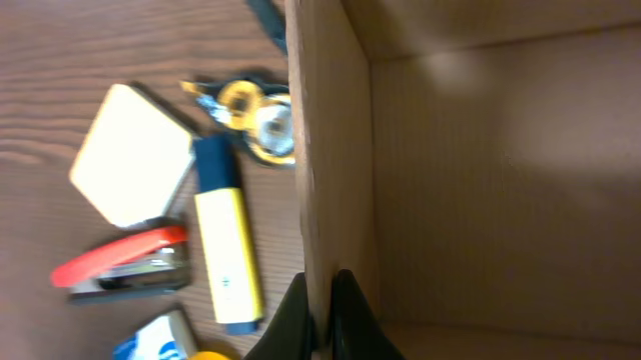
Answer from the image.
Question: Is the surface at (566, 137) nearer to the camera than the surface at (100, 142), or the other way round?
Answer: surface at (566, 137)

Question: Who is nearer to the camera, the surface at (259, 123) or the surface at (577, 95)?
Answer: surface at (577, 95)

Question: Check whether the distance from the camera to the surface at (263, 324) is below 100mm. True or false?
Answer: false

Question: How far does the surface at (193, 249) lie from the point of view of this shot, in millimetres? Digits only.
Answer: 210

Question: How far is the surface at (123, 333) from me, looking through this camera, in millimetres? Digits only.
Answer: 229

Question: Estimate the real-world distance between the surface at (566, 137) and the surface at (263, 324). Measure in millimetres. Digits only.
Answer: 181

